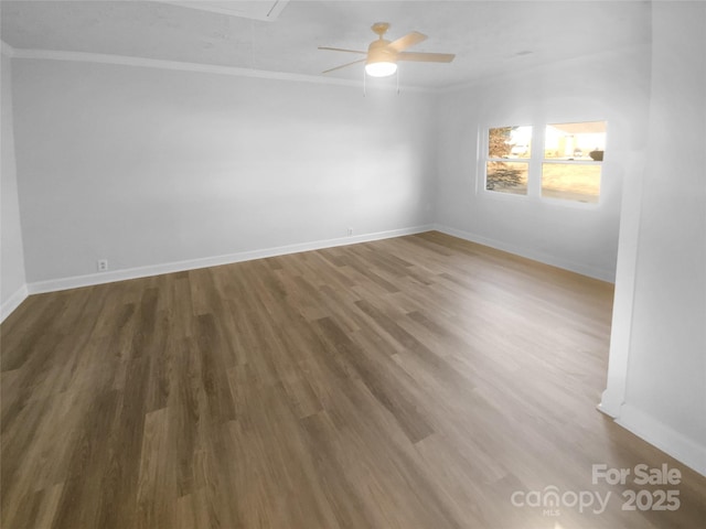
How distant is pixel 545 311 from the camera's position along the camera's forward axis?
345cm

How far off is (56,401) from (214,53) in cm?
375

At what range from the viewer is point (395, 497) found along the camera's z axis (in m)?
1.57

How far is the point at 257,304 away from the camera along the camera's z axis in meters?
3.73

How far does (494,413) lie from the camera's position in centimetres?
209

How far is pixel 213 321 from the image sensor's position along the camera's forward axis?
3.37m

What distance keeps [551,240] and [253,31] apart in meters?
4.41

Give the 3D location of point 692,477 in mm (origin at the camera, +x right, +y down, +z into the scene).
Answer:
(1573, 990, 1646)

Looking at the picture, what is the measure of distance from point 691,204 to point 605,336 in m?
1.64

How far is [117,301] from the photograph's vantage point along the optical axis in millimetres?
3893

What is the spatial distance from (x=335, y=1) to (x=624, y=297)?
278 cm

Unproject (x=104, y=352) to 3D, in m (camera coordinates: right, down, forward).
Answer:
(-2.01, 0.71, 2.87)

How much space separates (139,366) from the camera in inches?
104

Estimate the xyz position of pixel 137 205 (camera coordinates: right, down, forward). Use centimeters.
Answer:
(-274, -75, 451)

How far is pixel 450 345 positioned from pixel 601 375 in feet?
3.32

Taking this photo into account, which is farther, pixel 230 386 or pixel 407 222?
pixel 407 222

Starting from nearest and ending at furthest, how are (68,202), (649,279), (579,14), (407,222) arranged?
(649,279)
(579,14)
(68,202)
(407,222)

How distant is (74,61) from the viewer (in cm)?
393

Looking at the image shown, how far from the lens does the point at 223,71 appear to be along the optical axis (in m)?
4.68

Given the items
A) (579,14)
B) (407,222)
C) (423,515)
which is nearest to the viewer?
(423,515)

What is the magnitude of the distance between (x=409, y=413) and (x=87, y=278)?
4.31m

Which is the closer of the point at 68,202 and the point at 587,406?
the point at 587,406
